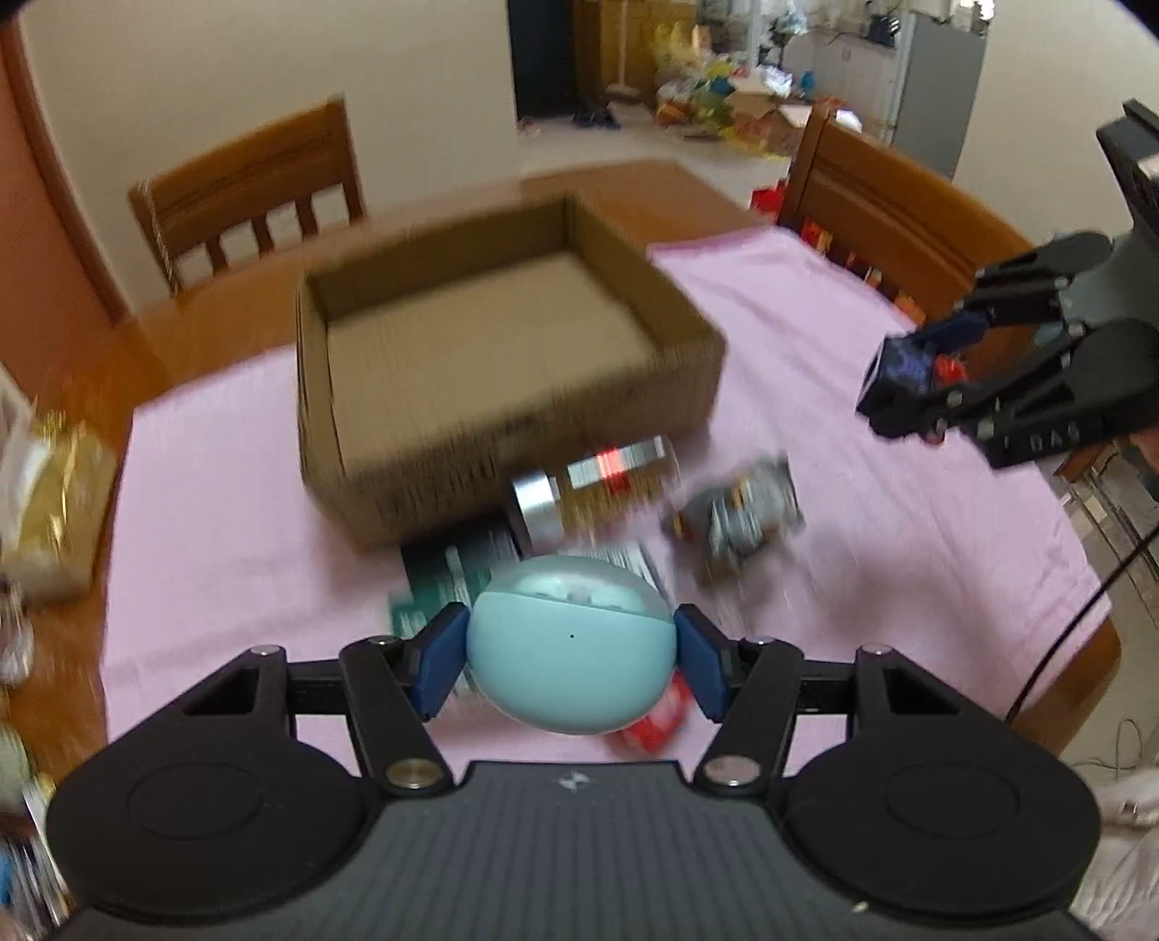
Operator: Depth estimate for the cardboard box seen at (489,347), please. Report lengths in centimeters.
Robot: Looks like 39.6 cm.
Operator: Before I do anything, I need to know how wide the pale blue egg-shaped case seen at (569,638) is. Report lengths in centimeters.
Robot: I'd put it at 5.3 cm.
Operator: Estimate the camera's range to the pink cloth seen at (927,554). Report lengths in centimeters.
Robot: It's about 29.8 cm away.
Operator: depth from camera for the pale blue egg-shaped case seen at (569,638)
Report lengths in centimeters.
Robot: About 12.5 cm.
